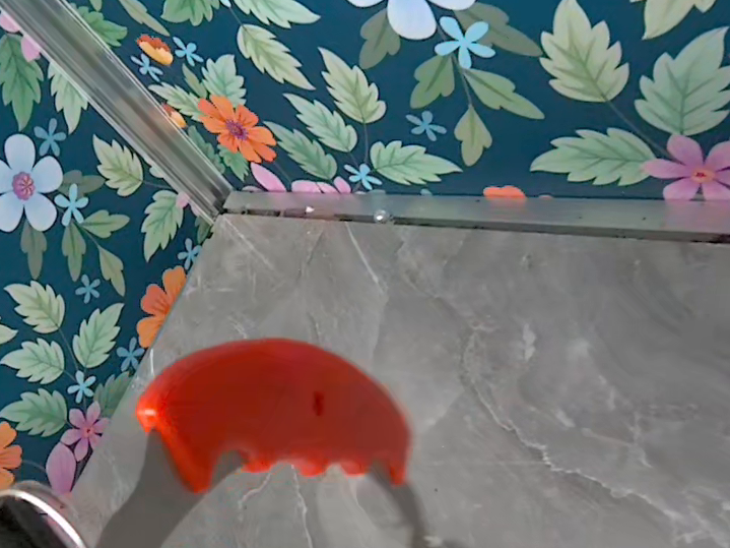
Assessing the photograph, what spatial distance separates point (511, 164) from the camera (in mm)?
557

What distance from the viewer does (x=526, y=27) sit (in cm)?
46.0

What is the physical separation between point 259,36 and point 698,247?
1.058 ft

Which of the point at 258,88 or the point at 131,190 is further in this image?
the point at 131,190

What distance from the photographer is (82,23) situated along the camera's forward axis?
2.107 feet

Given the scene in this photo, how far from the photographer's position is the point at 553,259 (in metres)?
0.514

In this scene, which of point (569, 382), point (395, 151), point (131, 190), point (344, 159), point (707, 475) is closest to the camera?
point (707, 475)

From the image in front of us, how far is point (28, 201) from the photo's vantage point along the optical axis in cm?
64.8

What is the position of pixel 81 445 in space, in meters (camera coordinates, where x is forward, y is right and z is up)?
(0.715, -0.316, -0.180)

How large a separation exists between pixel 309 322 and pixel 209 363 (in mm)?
460

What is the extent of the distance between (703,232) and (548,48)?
0.140 m

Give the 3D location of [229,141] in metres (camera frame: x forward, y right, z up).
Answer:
(0.709, -0.139, 0.124)

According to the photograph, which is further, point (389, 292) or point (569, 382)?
point (389, 292)

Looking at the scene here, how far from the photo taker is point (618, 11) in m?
0.428

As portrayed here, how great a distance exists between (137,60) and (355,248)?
273 mm

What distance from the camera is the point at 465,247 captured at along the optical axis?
55.8 centimetres

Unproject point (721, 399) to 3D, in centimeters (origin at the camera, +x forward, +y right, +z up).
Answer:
(41.7, 17.7, -6.6)

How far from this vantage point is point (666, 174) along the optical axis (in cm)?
50.7

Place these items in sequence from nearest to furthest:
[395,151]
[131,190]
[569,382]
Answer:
[569,382] < [395,151] < [131,190]

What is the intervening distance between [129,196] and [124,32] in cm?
17.1

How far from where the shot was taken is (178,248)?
79.8 centimetres

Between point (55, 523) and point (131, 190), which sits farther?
point (131, 190)

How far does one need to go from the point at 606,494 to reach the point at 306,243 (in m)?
0.333
